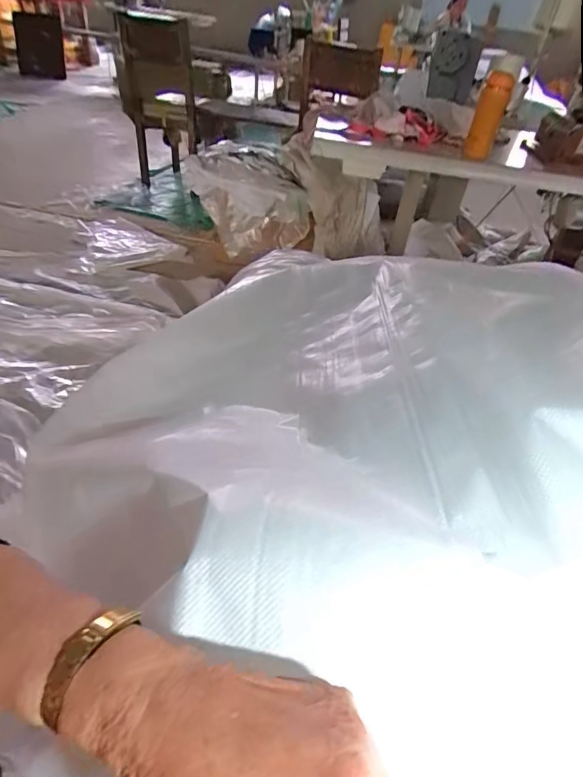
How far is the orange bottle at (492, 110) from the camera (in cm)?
109.7
